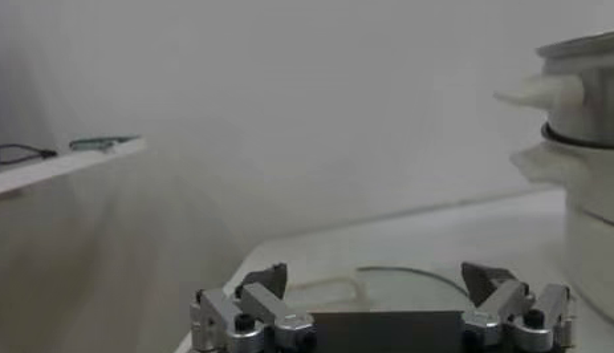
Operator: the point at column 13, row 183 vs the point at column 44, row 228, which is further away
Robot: The point at column 44, row 228
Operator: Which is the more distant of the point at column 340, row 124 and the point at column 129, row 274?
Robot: The point at column 129, row 274
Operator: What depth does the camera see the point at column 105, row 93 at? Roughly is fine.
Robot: 0.76 meters
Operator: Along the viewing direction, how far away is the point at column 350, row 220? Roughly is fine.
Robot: 0.72 meters
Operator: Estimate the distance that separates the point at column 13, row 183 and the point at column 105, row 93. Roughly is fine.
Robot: 0.36 meters
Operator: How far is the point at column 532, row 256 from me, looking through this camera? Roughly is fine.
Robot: 0.45 meters
